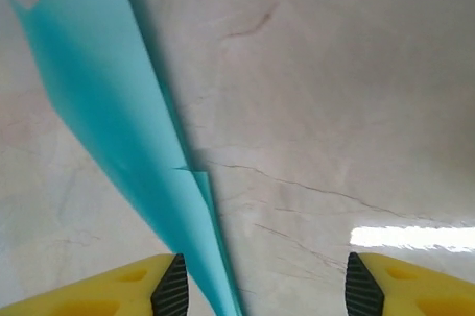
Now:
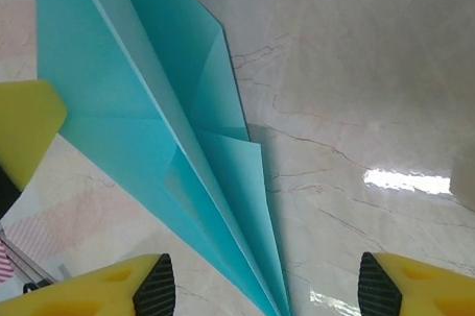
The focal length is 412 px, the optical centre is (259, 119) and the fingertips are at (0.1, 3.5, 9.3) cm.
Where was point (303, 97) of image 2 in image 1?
[229, 132]
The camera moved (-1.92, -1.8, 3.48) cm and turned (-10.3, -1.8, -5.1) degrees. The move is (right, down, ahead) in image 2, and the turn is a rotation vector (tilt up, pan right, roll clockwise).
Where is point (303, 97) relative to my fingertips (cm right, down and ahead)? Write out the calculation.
Match in image 1: (229, 132)
Lens distortion: small
Without the rotation = (229, 132) rotated by (10.3, 1.8, 5.1) degrees = (244, 55)
Shift in x = 244 - 303 = -59 px
Pixels from centre = 244 - 259 = -15 px
Depth = (focal length · move right - pixels from centre · move ahead) / shift = (412 · (-1.92) - (-15) · 3.48) / (-59) = (-791.04 - (-52.2)) / (-59) = -738.84 / (-59) = 12.5 cm
Right of the camera = (x - centre x) · depth / focal length = (303 - 259) · 12.5 / 412 = 1.3 cm
Down from the camera = (y - centre y) · depth / focal length = (97 - 119) · 12.5 / 412 = -0.7 cm
From the fingertips = (right, down, depth) - fingertips = (1.3, -0.7, 12.5) - (0.1, 3.5, 9.3) = (1.2, -4.2, 3.2) cm
If I closed now, would that point be between the fingertips? no
